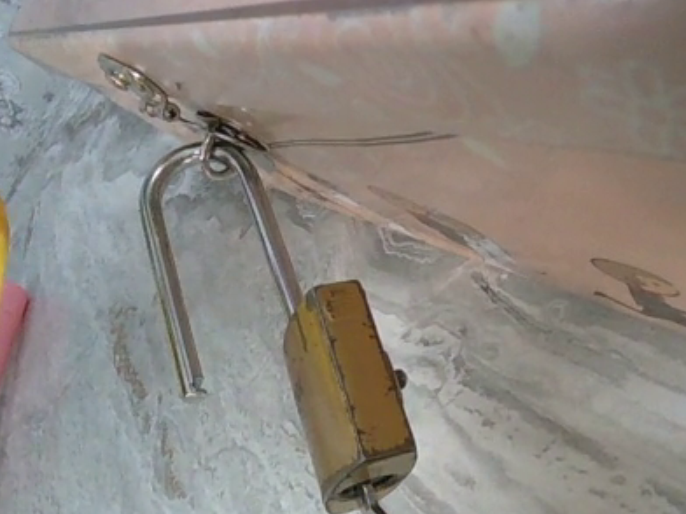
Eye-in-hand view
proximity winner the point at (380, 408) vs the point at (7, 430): the point at (380, 408)
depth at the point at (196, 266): 10.2 inches
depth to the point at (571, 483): 4.5 inches
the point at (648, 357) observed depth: 4.5 inches
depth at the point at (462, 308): 6.0 inches
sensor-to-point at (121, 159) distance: 15.1 inches
